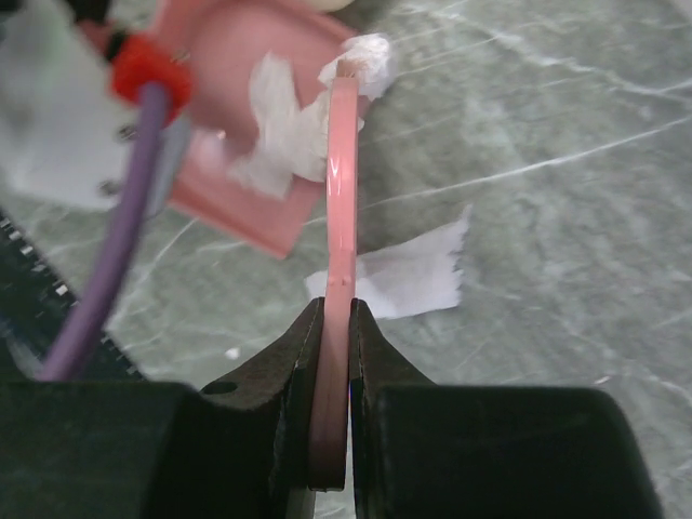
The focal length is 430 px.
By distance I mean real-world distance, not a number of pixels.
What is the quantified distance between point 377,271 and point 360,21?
158 mm

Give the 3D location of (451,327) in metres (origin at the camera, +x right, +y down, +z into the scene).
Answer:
(0.068, 0.048, 0.295)

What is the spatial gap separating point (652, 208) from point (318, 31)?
0.23 metres

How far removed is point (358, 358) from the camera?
3.75 inches

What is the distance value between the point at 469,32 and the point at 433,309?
0.18 m

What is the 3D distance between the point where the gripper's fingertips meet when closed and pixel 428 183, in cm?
15.1

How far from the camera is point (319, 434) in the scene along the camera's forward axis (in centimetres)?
9.8

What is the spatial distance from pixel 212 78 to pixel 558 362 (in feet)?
0.98

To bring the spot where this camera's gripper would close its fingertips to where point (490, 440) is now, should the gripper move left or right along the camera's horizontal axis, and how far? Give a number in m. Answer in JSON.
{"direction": "right", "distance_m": 0.016}

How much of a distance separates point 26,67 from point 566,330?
309 millimetres

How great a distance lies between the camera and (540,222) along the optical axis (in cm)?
27.2

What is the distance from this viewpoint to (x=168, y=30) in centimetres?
25.0

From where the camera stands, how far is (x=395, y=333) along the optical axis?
0.985 ft

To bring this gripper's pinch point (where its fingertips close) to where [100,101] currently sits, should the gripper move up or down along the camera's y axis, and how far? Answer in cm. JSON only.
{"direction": "up", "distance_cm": 6.5}

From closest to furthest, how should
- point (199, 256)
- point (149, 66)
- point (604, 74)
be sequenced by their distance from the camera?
point (149, 66) → point (604, 74) → point (199, 256)

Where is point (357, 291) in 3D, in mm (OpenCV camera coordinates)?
(2, 24, 296)

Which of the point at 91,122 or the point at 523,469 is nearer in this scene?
the point at 523,469

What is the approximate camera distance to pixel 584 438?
0.03 metres

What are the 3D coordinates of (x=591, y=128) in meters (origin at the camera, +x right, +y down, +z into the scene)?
(0.145, -0.079, 0.256)

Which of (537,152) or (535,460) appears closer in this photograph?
(535,460)

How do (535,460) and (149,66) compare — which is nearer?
(535,460)

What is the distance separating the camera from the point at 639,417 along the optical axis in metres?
0.29

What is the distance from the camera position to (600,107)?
253mm

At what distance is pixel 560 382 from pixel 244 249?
0.787 ft

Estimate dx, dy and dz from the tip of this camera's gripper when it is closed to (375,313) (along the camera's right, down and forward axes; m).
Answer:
(0.021, 0.021, 0.149)

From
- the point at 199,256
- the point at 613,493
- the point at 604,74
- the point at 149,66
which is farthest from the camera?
the point at 199,256

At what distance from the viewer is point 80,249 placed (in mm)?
312
